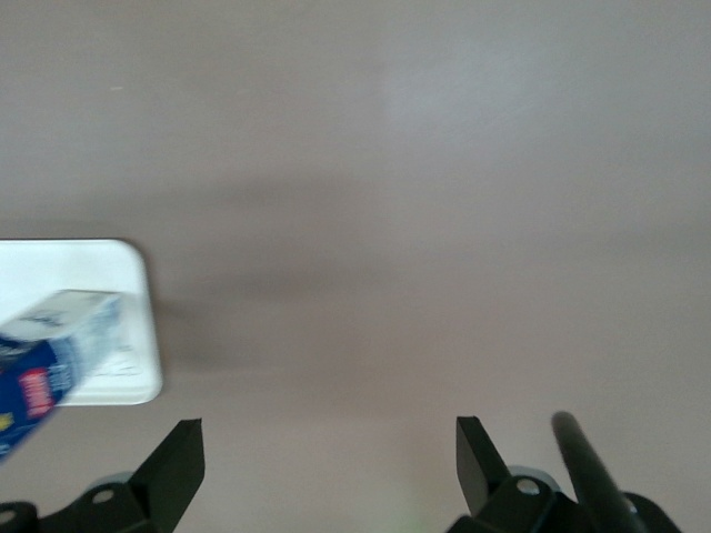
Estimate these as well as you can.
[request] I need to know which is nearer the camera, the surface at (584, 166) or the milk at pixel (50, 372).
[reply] the milk at pixel (50, 372)
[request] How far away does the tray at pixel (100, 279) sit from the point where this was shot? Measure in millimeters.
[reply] around 512 mm
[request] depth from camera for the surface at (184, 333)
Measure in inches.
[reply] around 21.3 in
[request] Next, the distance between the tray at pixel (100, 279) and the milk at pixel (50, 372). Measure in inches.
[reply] around 5.4 in
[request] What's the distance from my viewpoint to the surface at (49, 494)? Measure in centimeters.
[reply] around 61.5 cm
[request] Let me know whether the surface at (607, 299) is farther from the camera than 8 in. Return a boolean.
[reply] true
